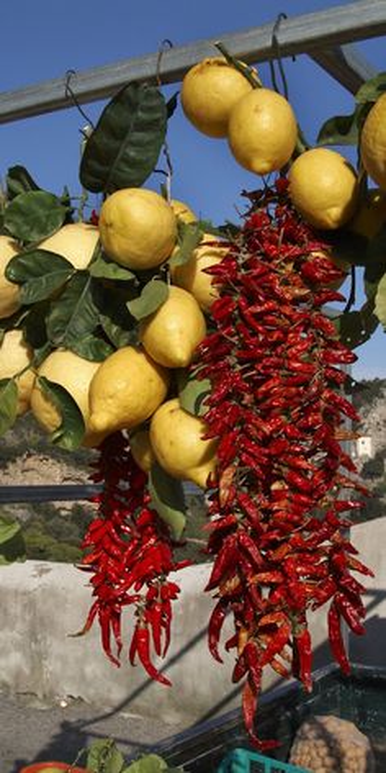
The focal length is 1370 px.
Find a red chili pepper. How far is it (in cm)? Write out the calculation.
Pixel: (337, 639)
Edges: (331, 605), (345, 673)
Size in pixels = √((345 - 331)² + (673 - 605)²) = 69 px
Actual size ≈ 7.0 cm
Distance from the camera = focal length · actual size / size in pixels = 1370 · 7.0 / 69 = 139.0 cm
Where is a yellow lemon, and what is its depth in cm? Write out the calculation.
Pixel: (71, 382)
Edges: (53, 431), (67, 349)
Size in pixels = √((67 - 53)² + (431 - 349)²) = 83 px
Actual size ≈ 8.7 cm
Distance from the camera = focal length · actual size / size in pixels = 1370 · 8.7 / 83 = 143.6 cm
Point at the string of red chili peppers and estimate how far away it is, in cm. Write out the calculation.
Pixel: (278, 454)
Edges: (273, 744), (278, 184)
Size in pixels = √((278 - 273)² + (744 - 184)²) = 560 px
Actual size ≈ 52.6 cm
Distance from the camera = focal length · actual size / size in pixels = 1370 · 52.6 / 560 = 128.7 cm
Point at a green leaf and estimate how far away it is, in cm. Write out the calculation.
Pixel: (125, 140)
Edges: (97, 192), (154, 87)
Size in pixels = √((154 - 97)² + (192 - 87)²) = 119 px
Actual size ≈ 12.4 cm
Distance from the camera = focal length · actual size / size in pixels = 1370 · 12.4 / 119 = 142.8 cm
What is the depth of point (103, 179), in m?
1.457
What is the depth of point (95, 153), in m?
1.432
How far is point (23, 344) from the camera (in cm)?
149.1
